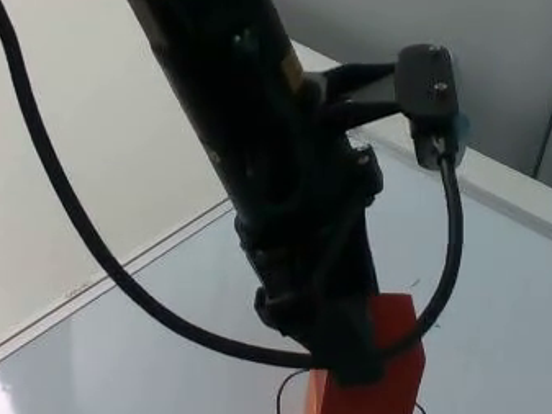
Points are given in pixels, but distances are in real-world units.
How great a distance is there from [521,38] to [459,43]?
62mm

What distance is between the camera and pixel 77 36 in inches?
36.77

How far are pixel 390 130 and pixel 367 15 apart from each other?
5.96 inches

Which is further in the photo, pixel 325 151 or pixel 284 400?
pixel 284 400

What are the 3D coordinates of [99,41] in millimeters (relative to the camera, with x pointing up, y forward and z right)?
(153, 932, -163)

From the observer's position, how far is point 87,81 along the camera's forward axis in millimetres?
877

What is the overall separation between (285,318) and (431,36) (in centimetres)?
51.6

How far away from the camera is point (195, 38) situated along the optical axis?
395mm

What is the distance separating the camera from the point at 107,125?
0.826 m

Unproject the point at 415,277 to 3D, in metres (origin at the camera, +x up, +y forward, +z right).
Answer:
(-0.050, 0.699, 0.098)

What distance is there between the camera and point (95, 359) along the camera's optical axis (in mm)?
618

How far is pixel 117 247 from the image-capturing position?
27.81 inches

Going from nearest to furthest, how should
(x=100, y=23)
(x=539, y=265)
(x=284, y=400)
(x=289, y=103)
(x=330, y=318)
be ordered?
(x=289, y=103) < (x=330, y=318) < (x=284, y=400) < (x=539, y=265) < (x=100, y=23)

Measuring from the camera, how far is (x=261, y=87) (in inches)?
16.18

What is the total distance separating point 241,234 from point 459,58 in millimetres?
499

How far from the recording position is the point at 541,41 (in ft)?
2.733

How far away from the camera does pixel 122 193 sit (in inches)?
29.74

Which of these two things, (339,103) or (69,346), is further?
(69,346)

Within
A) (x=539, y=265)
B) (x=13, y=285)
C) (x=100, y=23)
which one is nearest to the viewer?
(x=13, y=285)

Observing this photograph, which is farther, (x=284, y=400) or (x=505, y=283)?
(x=505, y=283)

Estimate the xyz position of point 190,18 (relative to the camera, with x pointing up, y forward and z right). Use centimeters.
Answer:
(7.3, 39.1, -3.3)

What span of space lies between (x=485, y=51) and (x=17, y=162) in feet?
1.337

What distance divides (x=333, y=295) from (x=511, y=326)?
0.249 m
